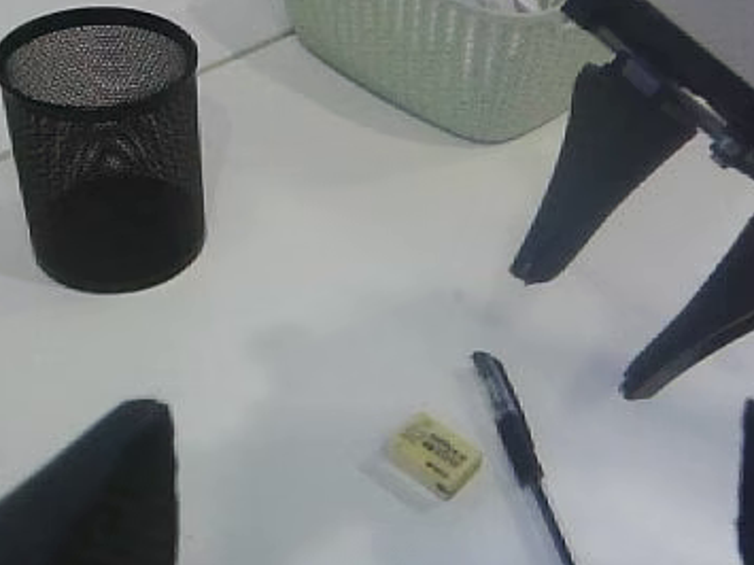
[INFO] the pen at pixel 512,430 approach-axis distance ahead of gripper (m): 0.268
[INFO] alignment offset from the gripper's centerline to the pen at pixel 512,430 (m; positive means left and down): (-0.025, 0.174)
